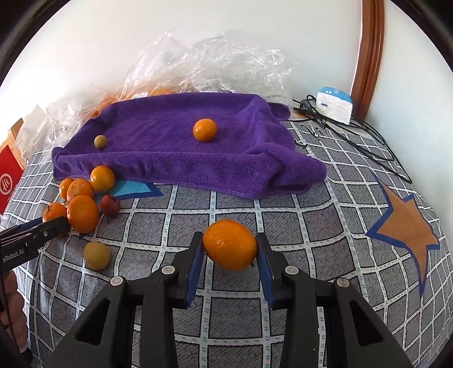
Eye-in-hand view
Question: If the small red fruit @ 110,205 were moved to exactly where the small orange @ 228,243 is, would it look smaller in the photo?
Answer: no

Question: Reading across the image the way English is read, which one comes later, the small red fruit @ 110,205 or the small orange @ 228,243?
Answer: the small orange

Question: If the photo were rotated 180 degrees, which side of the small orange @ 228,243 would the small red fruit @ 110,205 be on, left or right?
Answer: right

